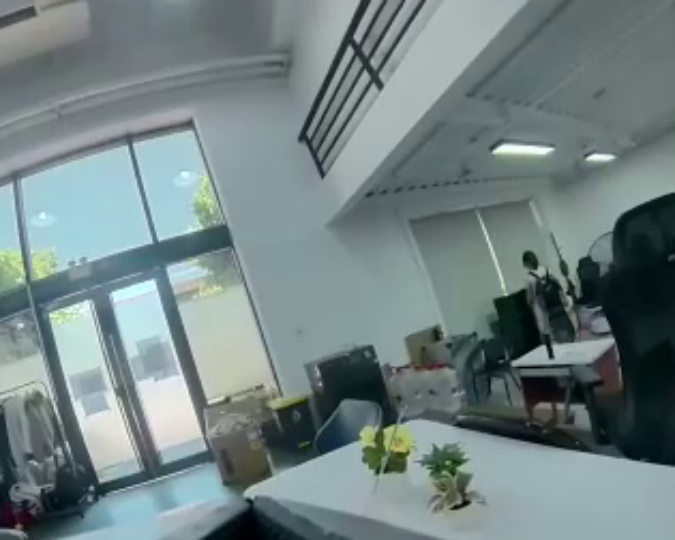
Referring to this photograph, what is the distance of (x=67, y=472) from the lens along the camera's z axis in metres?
2.04

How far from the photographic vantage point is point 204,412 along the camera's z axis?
2894 millimetres

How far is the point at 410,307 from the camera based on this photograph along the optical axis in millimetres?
4238

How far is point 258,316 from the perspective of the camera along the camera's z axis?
11.755 feet

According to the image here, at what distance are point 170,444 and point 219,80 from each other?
4750 millimetres

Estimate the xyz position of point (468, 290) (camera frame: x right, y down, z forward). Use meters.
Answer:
(1.867, 0.246, 4.692)

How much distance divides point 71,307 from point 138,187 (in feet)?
5.69

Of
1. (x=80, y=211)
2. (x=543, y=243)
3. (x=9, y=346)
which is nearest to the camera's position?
(x=9, y=346)

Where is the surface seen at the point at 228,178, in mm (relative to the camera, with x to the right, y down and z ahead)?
(-1305, -1171, 3903)

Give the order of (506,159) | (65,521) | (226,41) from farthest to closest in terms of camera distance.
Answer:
(506,159)
(226,41)
(65,521)

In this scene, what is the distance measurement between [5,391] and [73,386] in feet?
2.85

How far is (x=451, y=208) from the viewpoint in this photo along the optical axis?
498.5cm

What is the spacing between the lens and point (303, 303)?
375.4 centimetres

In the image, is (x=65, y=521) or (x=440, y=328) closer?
(x=65, y=521)

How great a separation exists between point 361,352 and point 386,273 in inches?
61.28

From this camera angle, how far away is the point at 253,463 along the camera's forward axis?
2479 millimetres

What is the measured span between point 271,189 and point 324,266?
1174 mm

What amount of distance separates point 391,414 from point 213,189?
332.2 centimetres

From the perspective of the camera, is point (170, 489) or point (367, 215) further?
point (367, 215)

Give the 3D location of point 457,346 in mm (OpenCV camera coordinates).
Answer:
(1393, 822, 3677)

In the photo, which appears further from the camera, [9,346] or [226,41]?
[226,41]

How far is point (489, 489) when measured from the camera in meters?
0.50

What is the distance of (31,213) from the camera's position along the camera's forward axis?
3.04 m
